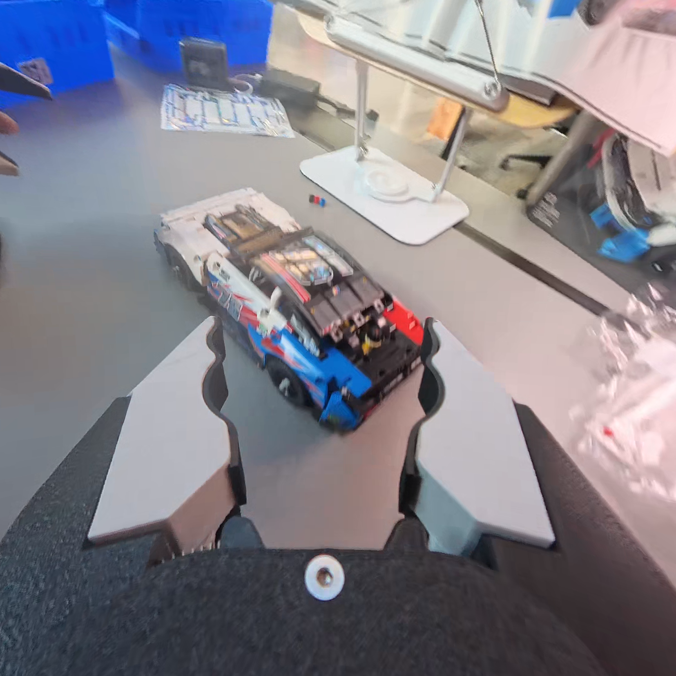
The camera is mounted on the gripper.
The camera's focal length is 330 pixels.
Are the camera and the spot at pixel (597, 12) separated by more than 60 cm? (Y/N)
N
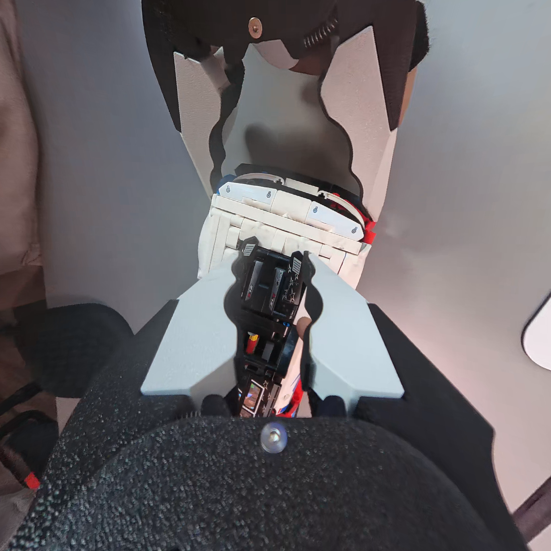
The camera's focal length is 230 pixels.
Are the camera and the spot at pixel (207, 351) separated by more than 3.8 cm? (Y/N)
Y
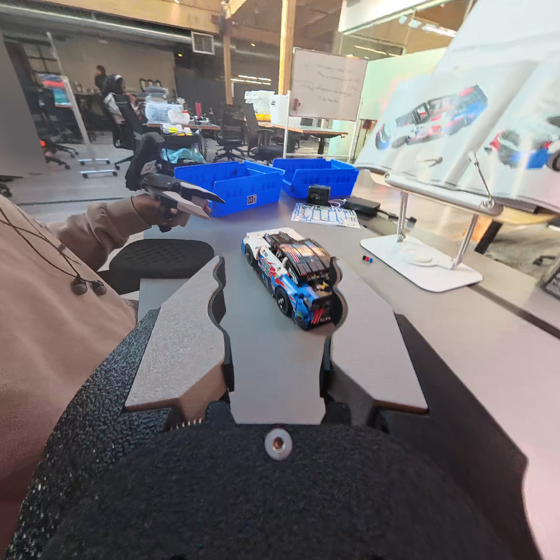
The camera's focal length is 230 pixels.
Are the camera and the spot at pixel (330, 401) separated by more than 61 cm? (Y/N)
N
